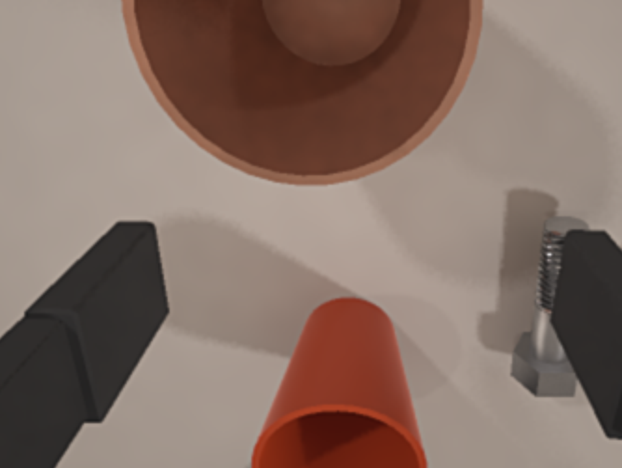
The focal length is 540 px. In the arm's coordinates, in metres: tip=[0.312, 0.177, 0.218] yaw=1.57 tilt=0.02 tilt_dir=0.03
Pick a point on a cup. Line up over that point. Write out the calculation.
Cup: at (302, 17)
Where the gripper would land: (368, 104)
Error right in the image ≈ -0.027 m
Error up in the image ≈ 0.036 m
Image right, in the arm's axes = (cos(yaw), sin(yaw)) = (cos(1.57), sin(1.57)) = (0.001, 1.000)
Image up, in the arm's axes = (-sin(yaw), cos(yaw)) = (-1.000, 0.001)
Move = error right * image right + error up * image up = -0.027 * (0.001, 1.000) + 0.036 * (-1.000, 0.001) = (-0.036, -0.027) m
Target = tip + move = (0.312, 0.177) + (-0.036, -0.027) = (0.276, 0.150) m
Distance to move = sqrt((-0.036)^2 + (-0.027)^2) = 0.045 m
Lined up already (within 0.02 m)? 0.045 >= 0.02, so no
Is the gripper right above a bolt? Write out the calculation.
Bolt: at (544, 349)
Where the gripper would land: (368, 104)
Error right in the image ≈ 0.086 m
Error up in the image ≈ -0.111 m
Image right, in the arm's axes = (cos(yaw), sin(yaw)) = (cos(1.57), sin(1.57)) = (0.001, 1.000)
Image up, in the arm's axes = (-sin(yaw), cos(yaw)) = (-1.000, 0.001)
Move = error right * image right + error up * image up = 0.086 * (0.001, 1.000) + (-0.111) * (-1.000, 0.001) = (0.111, 0.086) m
Target = tip + move = (0.312, 0.177) + (0.111, 0.086) = (0.423, 0.263) m
Distance to move = sqrt(0.111^2 + 0.086^2) = 0.140 m
Lined up (within 0.02 m)? 0.140 >= 0.02, so no
